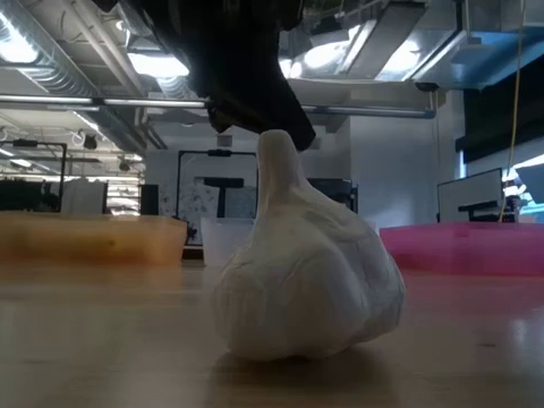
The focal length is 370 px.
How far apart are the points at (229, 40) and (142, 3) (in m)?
0.087
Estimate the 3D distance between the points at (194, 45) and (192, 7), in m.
0.031
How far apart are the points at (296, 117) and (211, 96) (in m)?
0.083
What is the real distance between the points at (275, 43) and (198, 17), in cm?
7.3
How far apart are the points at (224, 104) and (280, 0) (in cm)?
8.6
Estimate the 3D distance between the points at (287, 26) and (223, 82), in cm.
10.5
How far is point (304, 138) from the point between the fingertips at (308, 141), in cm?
1.1
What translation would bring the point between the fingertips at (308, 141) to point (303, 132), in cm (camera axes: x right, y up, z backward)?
-0.6, 0.5, 1.1
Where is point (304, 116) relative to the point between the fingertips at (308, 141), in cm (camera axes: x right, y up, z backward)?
-0.5, 1.5, 1.1
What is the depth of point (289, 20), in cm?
30.2
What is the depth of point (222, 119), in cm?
30.2
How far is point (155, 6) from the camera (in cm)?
26.0
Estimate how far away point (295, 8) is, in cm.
29.0
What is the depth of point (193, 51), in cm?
25.4
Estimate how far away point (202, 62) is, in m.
0.269
